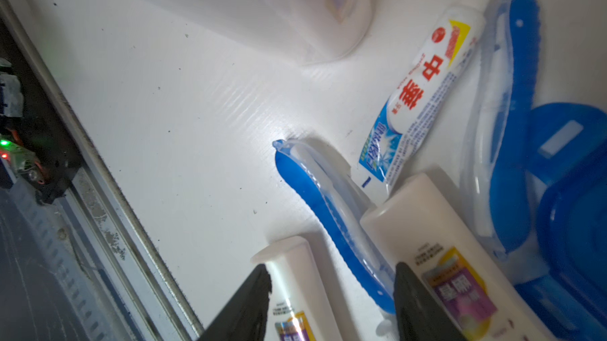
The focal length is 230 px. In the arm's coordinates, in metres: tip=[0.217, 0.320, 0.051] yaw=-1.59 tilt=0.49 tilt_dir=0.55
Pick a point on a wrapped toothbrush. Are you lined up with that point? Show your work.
Wrapped toothbrush: pixel (324, 196)
Where the gripper would land: (343, 245)
Offset right in the picture ≈ -0.010 m
Offset up in the picture ≈ 0.024 m
Picture right, in the arm's axes = (cos(yaw), sin(yaw)) = (cos(-1.59), sin(-1.59)) = (-0.019, -1.000)
Picture up, in the arm's axes = (-sin(yaw), cos(yaw)) = (1.000, -0.019)
Move = offset right × picture right + offset up × picture up = -0.010 × (-0.019, -1.000) + 0.024 × (1.000, -0.019) = (0.024, 0.010) m
New position = tip + move = (0.217, 0.320) + (0.024, 0.010) = (0.241, 0.330) m
Distance to move = √(0.024² + 0.010²) = 0.026 m
Lined up (within 0.02 m)? 0.026 ≥ 0.02, so no
